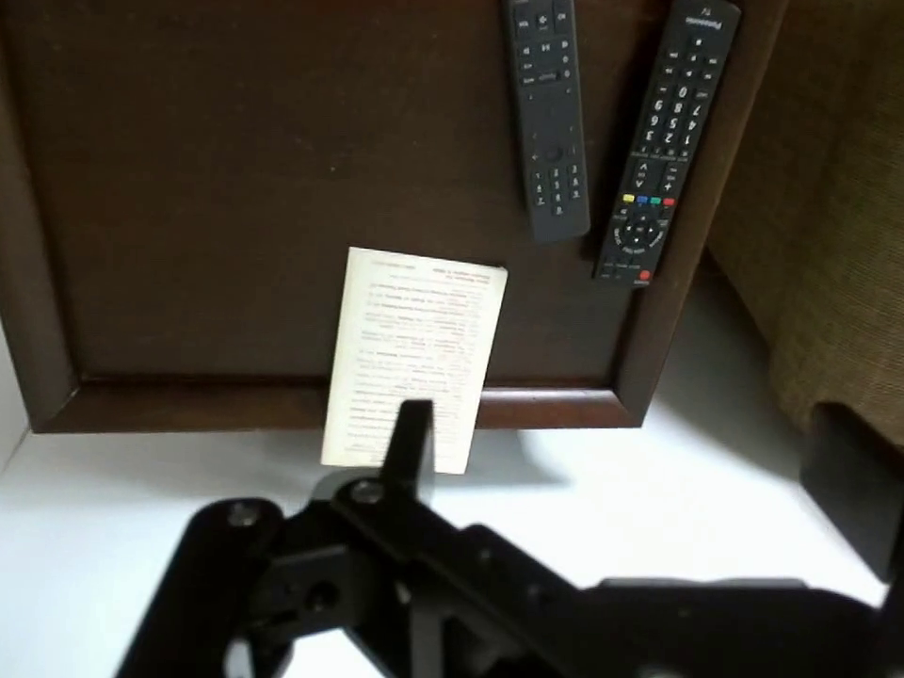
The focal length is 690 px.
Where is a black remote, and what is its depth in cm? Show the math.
Position in the image: (551, 123)
Endpoints: (516, 122), (583, 116)
Span in pixels = sqrt((583 - 516)**2 + (122 - 116)**2) = 67 px
Real span ~ 4.6 cm
Depth = focal length * real span / span in pixels = 690 * 4.6 / 67 = 47.4 cm
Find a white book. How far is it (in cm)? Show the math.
Position in the image: (411, 349)
Endpoints: (334, 355), (484, 376)
Span in pixels = sqrt((484 - 334)**2 + (376 - 355)**2) = 151 px
Real span ~ 12.3 cm
Depth = focal length * real span / span in pixels = 690 * 12.3 / 151 = 56.2 cm
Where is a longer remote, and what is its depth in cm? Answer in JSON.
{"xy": [669, 141], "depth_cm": 48.5}
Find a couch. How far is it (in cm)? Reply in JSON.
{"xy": [896, 236], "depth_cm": 58.2}
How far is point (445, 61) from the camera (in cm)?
45.6
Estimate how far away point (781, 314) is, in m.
0.77
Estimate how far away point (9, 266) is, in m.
0.46
